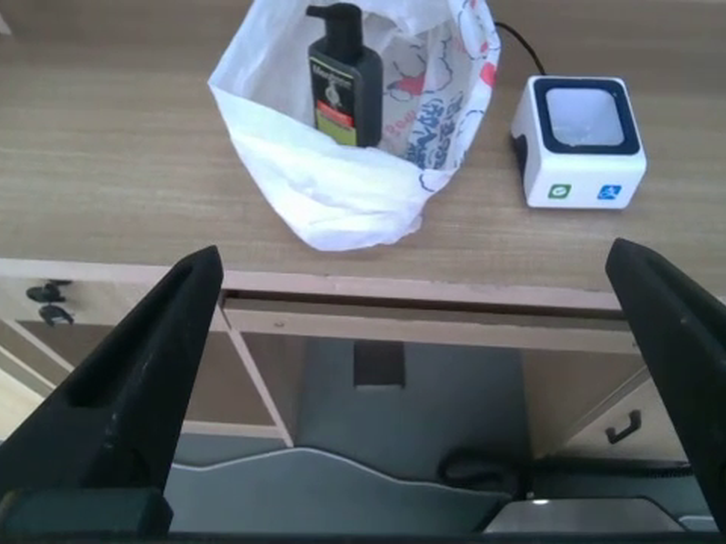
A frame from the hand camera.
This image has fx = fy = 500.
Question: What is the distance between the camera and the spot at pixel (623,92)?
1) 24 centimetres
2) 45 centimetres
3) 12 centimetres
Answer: 2)

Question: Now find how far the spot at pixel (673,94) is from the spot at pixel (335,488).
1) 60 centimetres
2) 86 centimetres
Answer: 2)

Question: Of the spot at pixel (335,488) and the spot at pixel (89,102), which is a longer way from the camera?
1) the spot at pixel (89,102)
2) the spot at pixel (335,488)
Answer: 2)

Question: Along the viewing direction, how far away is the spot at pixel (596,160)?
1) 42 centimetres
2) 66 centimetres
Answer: 1)

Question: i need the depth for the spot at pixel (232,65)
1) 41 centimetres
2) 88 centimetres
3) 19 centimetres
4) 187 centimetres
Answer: 1)

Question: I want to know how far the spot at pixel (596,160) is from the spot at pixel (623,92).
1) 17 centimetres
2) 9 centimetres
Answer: 2)

